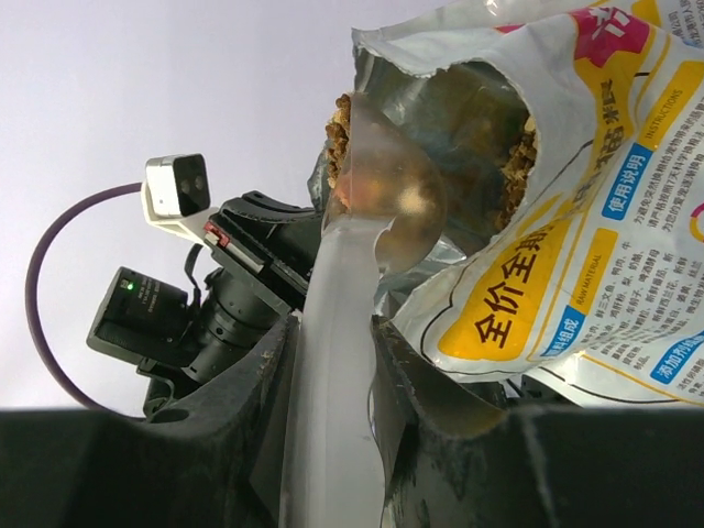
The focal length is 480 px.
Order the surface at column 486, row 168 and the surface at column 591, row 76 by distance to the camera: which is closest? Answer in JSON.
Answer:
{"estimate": "surface at column 591, row 76"}
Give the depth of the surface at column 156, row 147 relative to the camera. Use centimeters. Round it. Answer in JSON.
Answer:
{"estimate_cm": 74}
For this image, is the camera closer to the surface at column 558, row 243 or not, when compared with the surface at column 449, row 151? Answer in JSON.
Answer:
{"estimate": false}
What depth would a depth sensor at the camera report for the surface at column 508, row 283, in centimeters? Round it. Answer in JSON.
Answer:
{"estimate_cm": 23}
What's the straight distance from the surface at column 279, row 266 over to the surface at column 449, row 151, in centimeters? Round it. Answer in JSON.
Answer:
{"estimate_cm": 16}
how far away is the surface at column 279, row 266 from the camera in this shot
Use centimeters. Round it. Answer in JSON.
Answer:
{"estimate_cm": 32}
